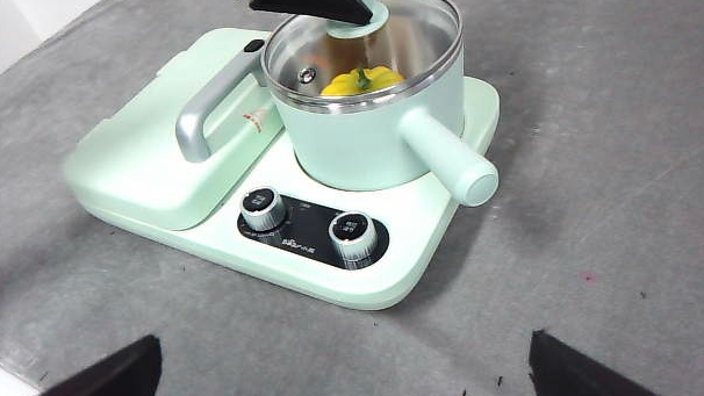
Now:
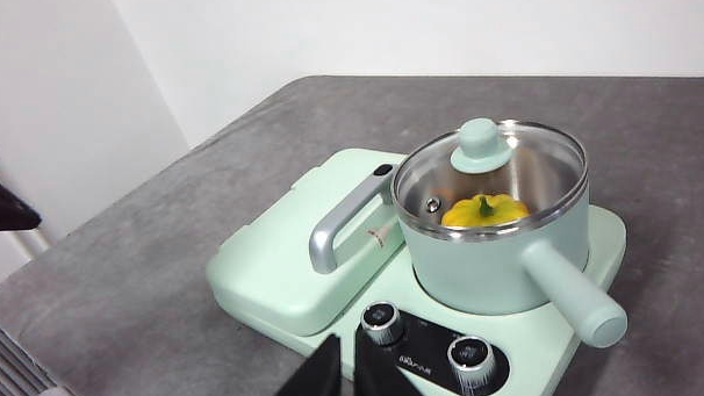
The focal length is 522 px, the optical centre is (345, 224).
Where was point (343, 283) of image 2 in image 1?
[219, 172]
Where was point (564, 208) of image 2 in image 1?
[437, 73]
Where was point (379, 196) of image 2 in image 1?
[252, 76]
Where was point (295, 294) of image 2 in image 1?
[166, 186]
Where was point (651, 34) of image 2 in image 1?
out of view
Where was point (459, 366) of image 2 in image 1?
[341, 241]
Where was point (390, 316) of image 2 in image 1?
[270, 200]
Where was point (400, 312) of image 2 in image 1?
[281, 197]
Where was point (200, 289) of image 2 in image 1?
[63, 196]
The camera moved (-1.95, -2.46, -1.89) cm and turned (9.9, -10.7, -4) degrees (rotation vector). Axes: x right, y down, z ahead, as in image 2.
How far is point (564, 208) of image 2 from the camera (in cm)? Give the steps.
Match in image 1: (437, 73)
Lens distortion: small
Without the rotation = (437, 73) rotated by (-9.9, 10.7, 4) degrees = (545, 172)
Shift in y = 172 − 208 = -36 px
Pixels from centre = 172 − 224 = -52 px
Depth = (focal length × move down − pixels from centre × move ahead) / shift = (522 × (-2.46) − (-52) × (-1.89)) / (-36) = (-1284.12 − 98.28) / (-36) = -1382.4 / (-36) = 38.4 cm
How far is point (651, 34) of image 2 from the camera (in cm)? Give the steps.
Match in image 1: out of view, so can't triangulate
Depth by eye ≈ 72.3 cm
